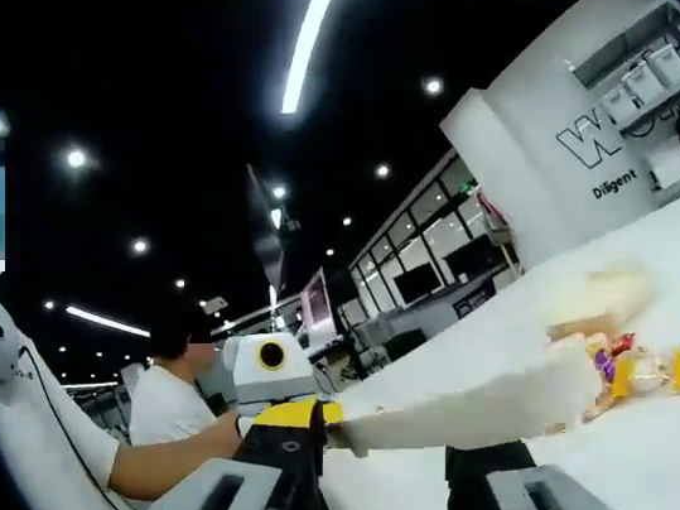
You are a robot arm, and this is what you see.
measured distance pixel x=545, y=128 to pixel x=491, y=270 (m):
1.63
measured distance pixel x=483, y=96 to pixel x=372, y=465 (m):
3.16
measured distance pixel x=467, y=202 to pixel x=281, y=337 (m):
3.85
pixel x=491, y=270 depth estimate (m):
2.33
pixel x=423, y=193 depth value (m):
4.23
range offset pixel x=467, y=202 behind pixel x=372, y=465 (m):
3.26
pixel x=483, y=96 compared to pixel x=281, y=337, nearer:
pixel x=281, y=337
